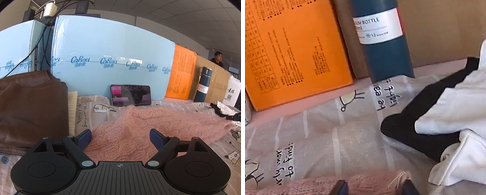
In the comparison between the cartoon-print sheet at (312, 137) and the blue bottle at (377, 11), the closer to the camera is the cartoon-print sheet.
The segment joining the orange box at (271, 18) and the blue bottle at (377, 11) has a length of 18.8 centimetres.
Seen from the camera, point (297, 161) lies at a depth of 23.2 centimetres.
The distance from the camera to the orange box at (271, 18) is 39.8 centimetres.
Of point (363, 109) and point (355, 130), the one in front from the camera's view is point (355, 130).
